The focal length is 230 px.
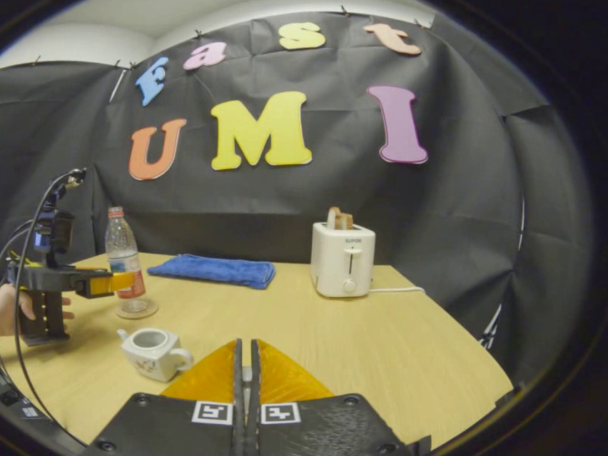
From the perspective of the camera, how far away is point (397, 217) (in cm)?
64.8

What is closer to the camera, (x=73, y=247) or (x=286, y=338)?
(x=286, y=338)

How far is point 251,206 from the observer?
0.686 meters

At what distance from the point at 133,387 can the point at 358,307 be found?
0.415m

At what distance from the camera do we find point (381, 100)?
0.553 metres

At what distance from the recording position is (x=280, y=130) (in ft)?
2.153

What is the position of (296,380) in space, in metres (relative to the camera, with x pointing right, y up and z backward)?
(0.001, -0.081, -0.086)

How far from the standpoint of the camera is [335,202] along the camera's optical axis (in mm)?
651

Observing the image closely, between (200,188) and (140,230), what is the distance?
0.348 m

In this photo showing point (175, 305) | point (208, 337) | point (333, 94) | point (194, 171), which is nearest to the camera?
point (208, 337)

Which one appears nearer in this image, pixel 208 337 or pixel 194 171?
pixel 208 337

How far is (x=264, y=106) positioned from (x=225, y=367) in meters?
0.792

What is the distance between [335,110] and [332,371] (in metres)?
0.716

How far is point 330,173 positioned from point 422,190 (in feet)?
0.944

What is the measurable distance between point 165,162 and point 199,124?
0.692 feet

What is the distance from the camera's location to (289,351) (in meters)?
0.279

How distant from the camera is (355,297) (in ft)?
1.584

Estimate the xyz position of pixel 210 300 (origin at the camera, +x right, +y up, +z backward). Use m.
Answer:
(-0.193, -0.174, -0.430)

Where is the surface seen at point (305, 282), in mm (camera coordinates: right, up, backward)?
(8, -157, -573)

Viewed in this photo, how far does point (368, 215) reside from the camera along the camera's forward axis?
654 millimetres

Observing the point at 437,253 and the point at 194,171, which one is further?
the point at 194,171

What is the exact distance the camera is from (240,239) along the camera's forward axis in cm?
71.4

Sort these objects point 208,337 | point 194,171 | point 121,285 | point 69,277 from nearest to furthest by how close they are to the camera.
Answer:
point 69,277 < point 121,285 < point 208,337 < point 194,171
